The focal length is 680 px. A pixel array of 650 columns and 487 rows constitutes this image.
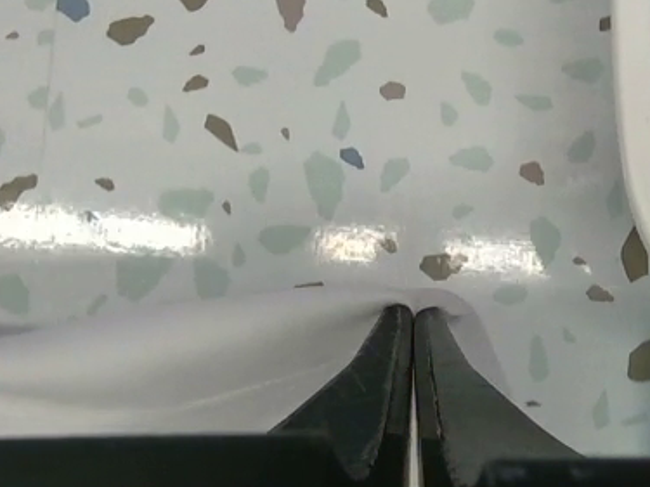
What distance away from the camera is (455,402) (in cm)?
9.0

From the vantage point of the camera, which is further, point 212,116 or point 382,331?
point 212,116

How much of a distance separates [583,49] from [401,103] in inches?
3.08

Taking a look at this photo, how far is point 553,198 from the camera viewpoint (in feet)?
0.878

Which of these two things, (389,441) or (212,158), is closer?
(389,441)

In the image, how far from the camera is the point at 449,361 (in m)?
0.108

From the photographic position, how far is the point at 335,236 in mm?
278

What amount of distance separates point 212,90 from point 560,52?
143mm

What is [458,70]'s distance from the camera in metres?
0.274

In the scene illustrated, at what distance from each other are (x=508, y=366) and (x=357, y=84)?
5.11 inches

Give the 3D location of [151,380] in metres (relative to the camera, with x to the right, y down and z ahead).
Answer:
(-0.068, 0.054, 0.282)

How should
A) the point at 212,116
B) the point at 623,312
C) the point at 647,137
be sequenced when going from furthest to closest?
the point at 212,116 → the point at 623,312 → the point at 647,137

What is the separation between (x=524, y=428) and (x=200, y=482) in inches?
2.23

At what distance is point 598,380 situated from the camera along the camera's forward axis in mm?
263

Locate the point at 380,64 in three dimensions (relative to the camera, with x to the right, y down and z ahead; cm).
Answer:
(2.3, -7.3, 27.8)

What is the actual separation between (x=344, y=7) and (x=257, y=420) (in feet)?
0.558

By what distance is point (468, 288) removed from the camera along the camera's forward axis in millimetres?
271

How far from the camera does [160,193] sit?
0.287 meters

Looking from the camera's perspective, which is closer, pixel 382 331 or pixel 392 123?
pixel 382 331

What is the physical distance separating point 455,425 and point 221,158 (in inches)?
8.57

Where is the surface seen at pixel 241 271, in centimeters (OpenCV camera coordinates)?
(-3.3, 1.1, 28.2)

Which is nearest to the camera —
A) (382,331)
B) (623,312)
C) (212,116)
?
(382,331)

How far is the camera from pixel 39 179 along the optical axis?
0.962 ft
